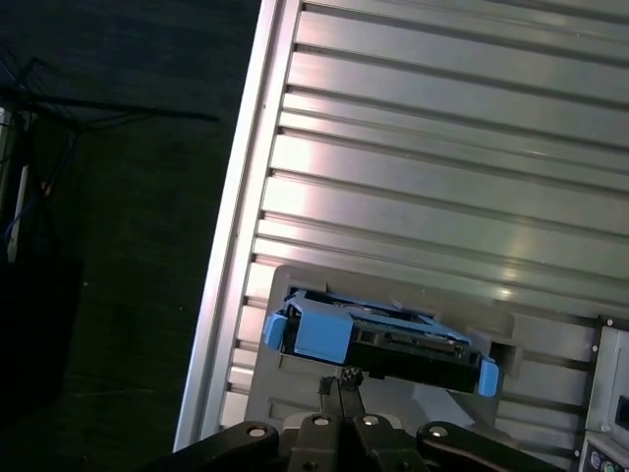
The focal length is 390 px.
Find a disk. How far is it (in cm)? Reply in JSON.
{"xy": [393, 345], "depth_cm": 19.6}
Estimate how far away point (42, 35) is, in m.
1.186
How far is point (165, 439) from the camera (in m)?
1.129
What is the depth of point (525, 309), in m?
0.347
